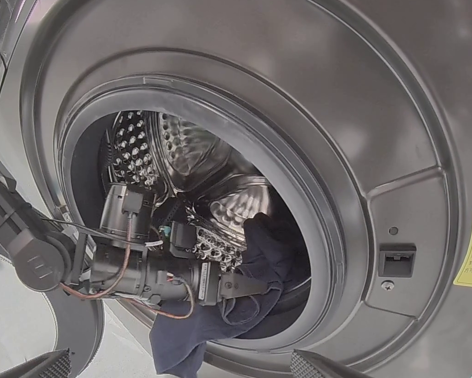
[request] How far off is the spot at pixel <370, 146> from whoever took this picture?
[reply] Close to 0.113 meters.
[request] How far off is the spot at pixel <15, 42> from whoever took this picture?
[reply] Close to 0.144 meters.
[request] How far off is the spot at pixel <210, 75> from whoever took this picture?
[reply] Close to 0.126 meters.
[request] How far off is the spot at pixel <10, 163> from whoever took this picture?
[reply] Close to 0.280 meters.
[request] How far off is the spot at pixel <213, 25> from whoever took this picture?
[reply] Close to 0.111 meters.
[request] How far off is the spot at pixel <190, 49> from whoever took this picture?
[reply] Close to 0.123 meters.
